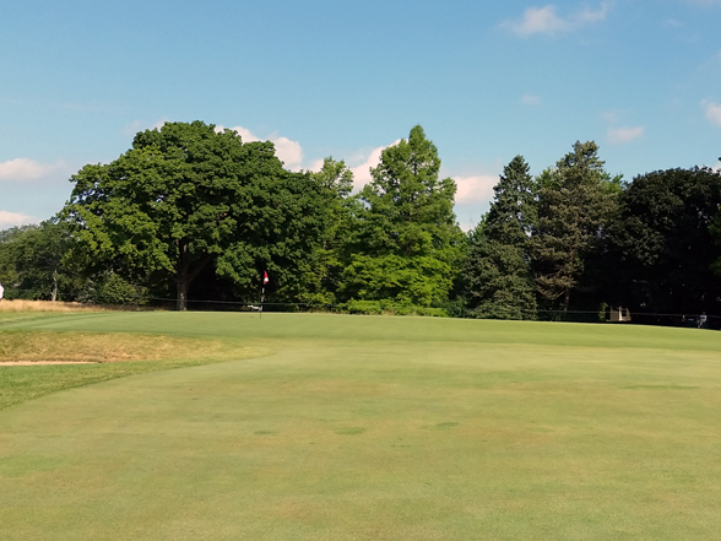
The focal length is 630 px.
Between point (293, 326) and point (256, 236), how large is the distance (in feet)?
73.9

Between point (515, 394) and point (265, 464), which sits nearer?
point (265, 464)

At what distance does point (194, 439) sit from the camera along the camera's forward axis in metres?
7.76

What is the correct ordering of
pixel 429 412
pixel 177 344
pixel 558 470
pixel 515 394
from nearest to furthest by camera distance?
pixel 558 470, pixel 429 412, pixel 515 394, pixel 177 344

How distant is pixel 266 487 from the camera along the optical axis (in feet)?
18.9

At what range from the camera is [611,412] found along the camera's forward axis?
9.53 metres

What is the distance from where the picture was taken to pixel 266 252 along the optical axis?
54921 mm

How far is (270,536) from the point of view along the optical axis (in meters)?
4.53

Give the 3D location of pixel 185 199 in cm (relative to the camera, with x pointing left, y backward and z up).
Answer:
(1500, -5485, 611)

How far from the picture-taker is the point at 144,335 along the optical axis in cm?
2610

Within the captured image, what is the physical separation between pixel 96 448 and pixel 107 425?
55.5 inches

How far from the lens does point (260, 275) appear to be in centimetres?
5740

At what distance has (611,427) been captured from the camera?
837 cm

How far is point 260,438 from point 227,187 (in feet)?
156

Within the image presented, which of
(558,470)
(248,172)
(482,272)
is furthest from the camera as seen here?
(482,272)

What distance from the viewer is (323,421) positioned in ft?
29.1

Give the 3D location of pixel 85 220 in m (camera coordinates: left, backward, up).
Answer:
(21.97, -51.27, 4.02)

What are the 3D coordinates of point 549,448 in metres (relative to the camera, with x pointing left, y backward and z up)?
(-2.19, -7.20, -2.05)

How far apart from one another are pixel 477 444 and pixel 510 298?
208 feet

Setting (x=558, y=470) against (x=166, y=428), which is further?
(x=166, y=428)

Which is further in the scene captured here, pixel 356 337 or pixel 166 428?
pixel 356 337

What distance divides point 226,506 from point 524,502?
248 centimetres

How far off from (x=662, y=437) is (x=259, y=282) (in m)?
53.2
